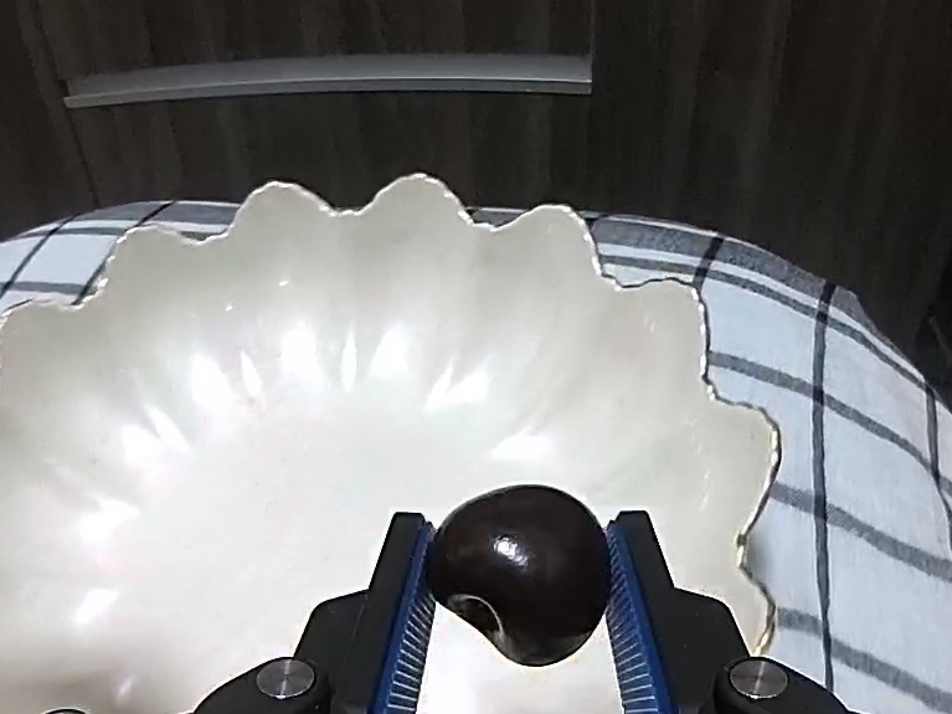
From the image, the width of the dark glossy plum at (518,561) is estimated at 27 mm.
